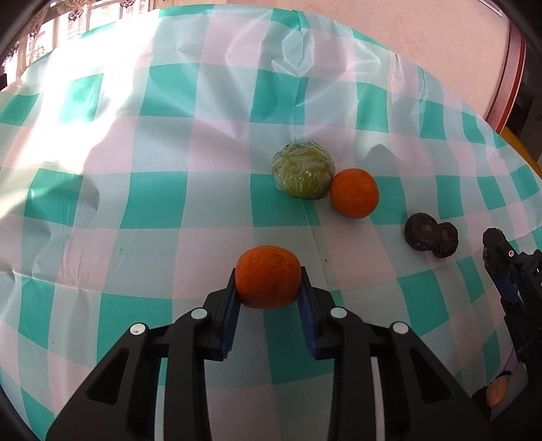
<question>Depth reading at the checked tablecloth at (152, 203), in millimeters?</question>
<answer>156 mm.</answer>
<question>Is the spot at (323, 338) out past 100 mm from the camera?</question>
<answer>No.</answer>
<question>Can you tell how far the spot at (353, 254) is from the camera, in millimeters?</question>
<answer>157 mm.</answer>
<question>Checking: how far is the spot at (396, 270) from my camera right now, in millimeters?</question>
<answer>152 mm.</answer>
<question>The spot at (323, 338) from the checked tablecloth at (152, 203), distance, in millimeters?</question>
<answer>160 mm.</answer>
<question>Depth estimate for the spot at (249, 44), please. In millimeters, please.</question>
<answer>140 mm.</answer>
